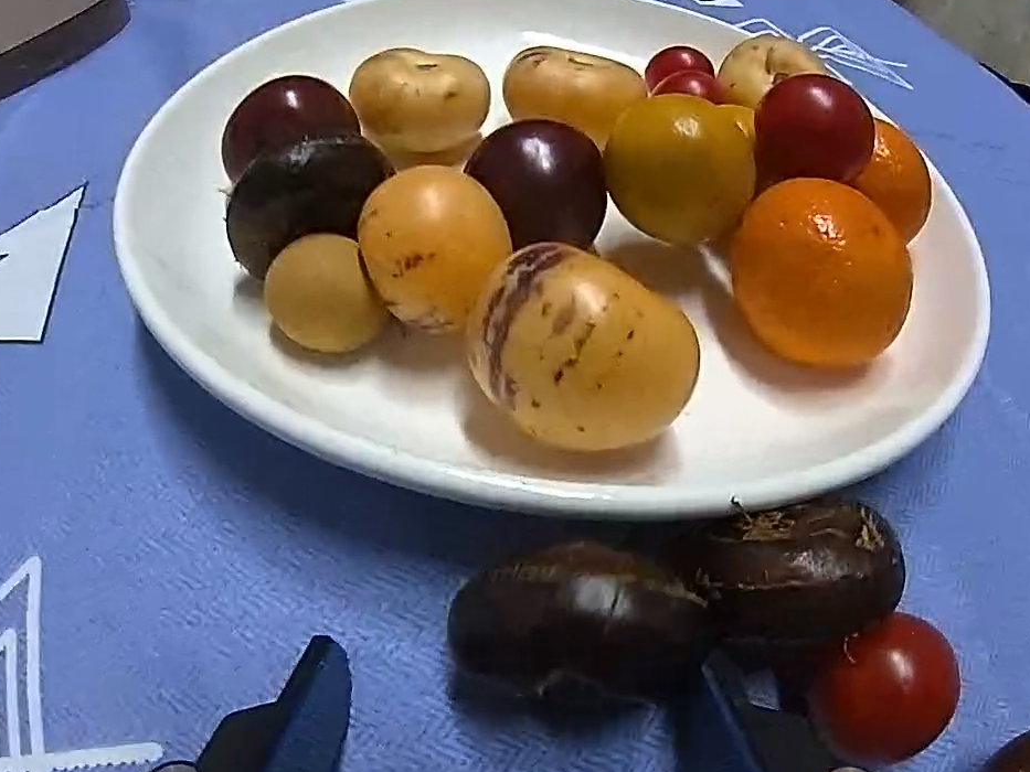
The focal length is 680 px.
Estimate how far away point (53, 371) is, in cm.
16.1
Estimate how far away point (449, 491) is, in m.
0.108
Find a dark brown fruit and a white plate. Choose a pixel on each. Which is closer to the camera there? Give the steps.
Dark brown fruit: pixel (590, 613), depth ≈ 9.9 cm
White plate: pixel (767, 429), depth ≈ 15.3 cm
Depths: 9.9 < 15.3
Closer to the camera: dark brown fruit
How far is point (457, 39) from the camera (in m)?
0.238
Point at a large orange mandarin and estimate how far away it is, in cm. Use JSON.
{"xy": [823, 270], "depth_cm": 13.5}
